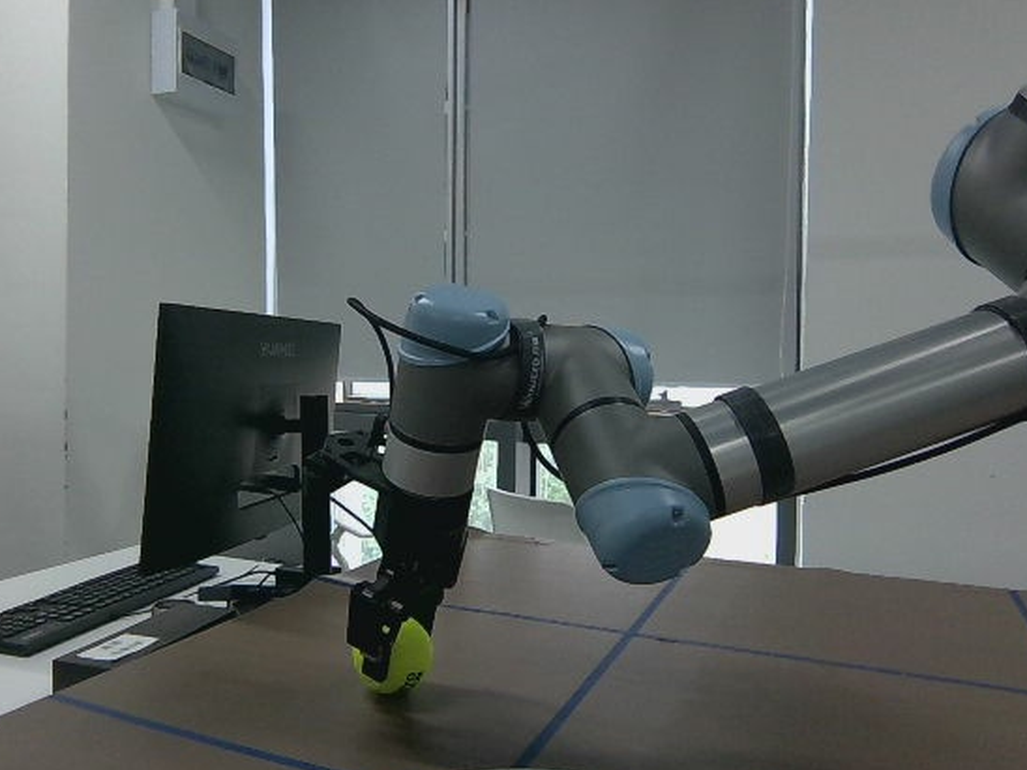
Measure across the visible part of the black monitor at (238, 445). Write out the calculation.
Physical size ≈ 31.7 cm
Opposite edges: (231, 550), (249, 313)
Size in the image = √((249 − 231)² + (550 − 313)²) = 238 px
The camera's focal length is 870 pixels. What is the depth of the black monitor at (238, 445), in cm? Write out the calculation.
Depth = focal length × physical size ÷ size in the image = 870 × 31.7 ÷ 238 = 115.9 cm
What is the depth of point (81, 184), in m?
2.257
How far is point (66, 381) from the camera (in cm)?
221.5
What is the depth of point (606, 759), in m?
0.631
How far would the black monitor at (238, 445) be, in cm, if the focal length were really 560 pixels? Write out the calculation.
Depth = focal length × physical size ÷ size in the image = 560 × 31.7 ÷ 238 = 74.6 cm
